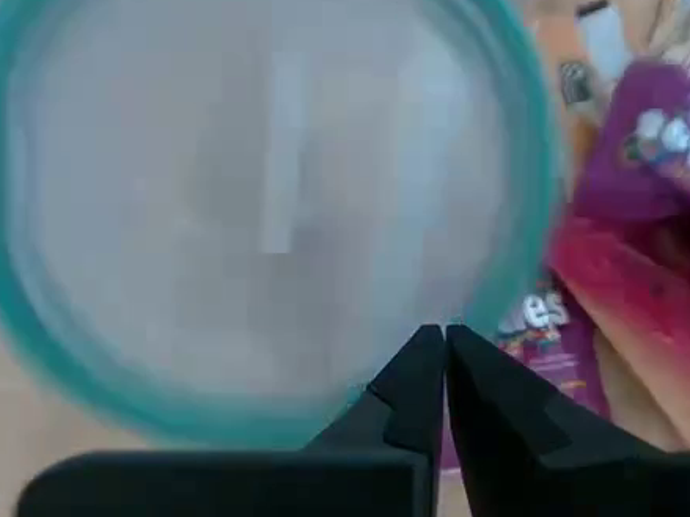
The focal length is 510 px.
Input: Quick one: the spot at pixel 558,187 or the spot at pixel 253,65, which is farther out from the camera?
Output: The spot at pixel 253,65, by depth.
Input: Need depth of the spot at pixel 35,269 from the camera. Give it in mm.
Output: Somewhere near 197 mm.
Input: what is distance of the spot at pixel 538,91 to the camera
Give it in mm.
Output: Approximately 183 mm.
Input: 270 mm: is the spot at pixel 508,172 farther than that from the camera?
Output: no
